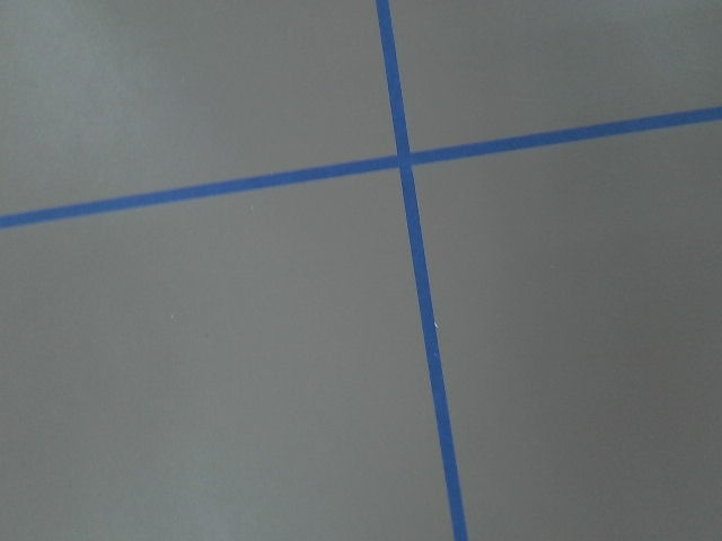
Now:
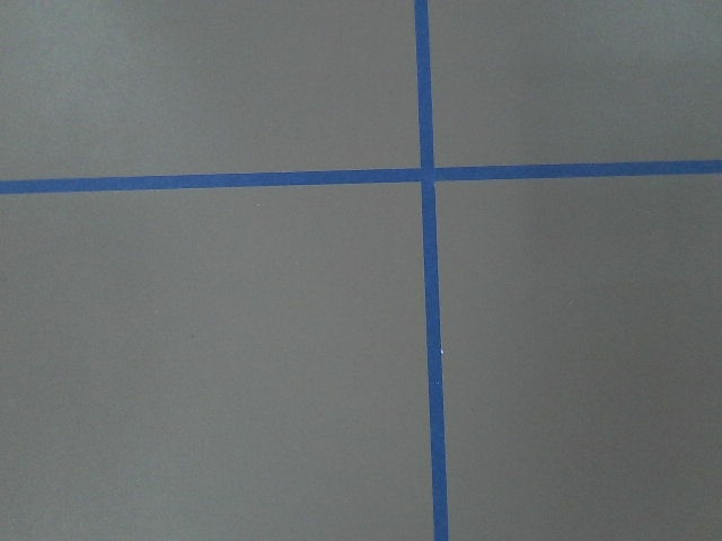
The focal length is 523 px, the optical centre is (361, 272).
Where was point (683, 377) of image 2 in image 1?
[668, 325]
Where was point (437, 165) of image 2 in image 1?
[412, 149]
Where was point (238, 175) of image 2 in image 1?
[230, 181]
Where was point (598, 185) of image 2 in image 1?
[569, 151]
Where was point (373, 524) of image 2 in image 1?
[389, 488]
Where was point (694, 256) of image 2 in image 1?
[669, 208]
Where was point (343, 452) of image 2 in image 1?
[354, 425]
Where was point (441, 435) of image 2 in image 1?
[443, 402]
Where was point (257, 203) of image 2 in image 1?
[251, 205]
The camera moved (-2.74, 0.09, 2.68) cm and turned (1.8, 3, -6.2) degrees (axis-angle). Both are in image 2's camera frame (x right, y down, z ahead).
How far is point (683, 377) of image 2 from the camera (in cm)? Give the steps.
Same point in image 1: (668, 325)
Lens distortion: small
Without the rotation = (668, 325) rotated by (-1.8, -3, 6.2) degrees = (625, 371)
Disparity in x = 625 - 683 = -58 px
Pixels from centre = 625 - 361 = 264 px
Depth = (focal length × move right - pixels from centre × move ahead) / disparity = (523 × (-2.74) - 264 × 2.68) / (-58) = (-1433.02 - 707.52) / (-58) = -2140.54 / (-58) = 36.9 cm
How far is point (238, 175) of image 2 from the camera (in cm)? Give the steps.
Same point in image 1: (230, 181)
Lens distortion: small
Without the rotation = (230, 181) rotated by (-1.8, -3, 6.2) degrees = (211, 181)
Disparity in x = 211 - 238 = -27 px
Pixels from centre = 211 - 361 = -150 px
Depth = (focal length × move right - pixels from centre × move ahead) / disparity = (523 × (-2.74) - (-150) × 2.68) / (-27) = (-1433.02 - (-402)) / (-27) = -1031.02 / (-27) = 38.2 cm
